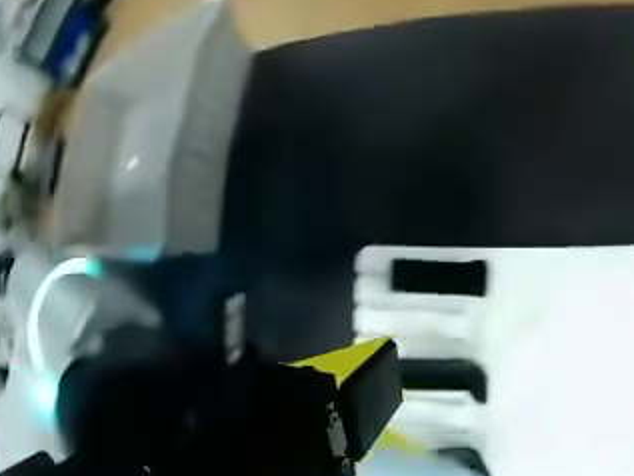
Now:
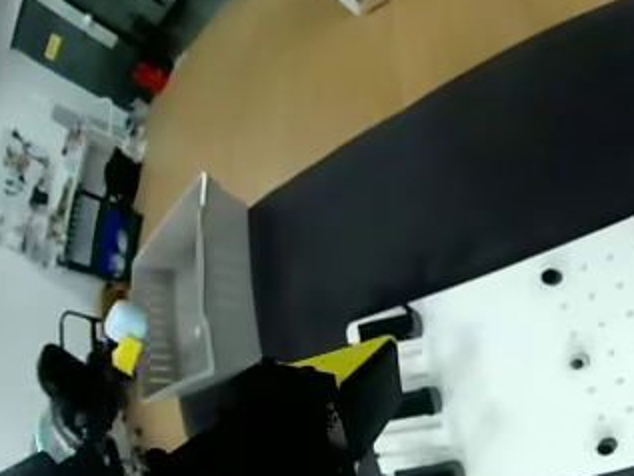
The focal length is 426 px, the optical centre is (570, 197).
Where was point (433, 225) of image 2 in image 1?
[521, 160]
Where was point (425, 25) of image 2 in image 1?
out of view
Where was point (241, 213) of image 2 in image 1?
[242, 56]
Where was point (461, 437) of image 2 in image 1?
[487, 422]
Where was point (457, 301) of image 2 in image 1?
[535, 265]
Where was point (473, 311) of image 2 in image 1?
[551, 282]
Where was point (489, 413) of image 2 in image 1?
[536, 403]
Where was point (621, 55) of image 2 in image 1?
out of view
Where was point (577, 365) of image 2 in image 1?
out of view
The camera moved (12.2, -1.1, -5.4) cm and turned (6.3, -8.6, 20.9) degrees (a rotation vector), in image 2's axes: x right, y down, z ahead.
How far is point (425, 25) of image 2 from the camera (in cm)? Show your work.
Match in image 1: out of view, so can't triangulate
Depth ≈ 155.3 cm
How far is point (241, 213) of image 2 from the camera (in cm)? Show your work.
Match in image 1: (242, 56)
Lens distortion: too large to triangulate
Depth ≈ 42.1 cm
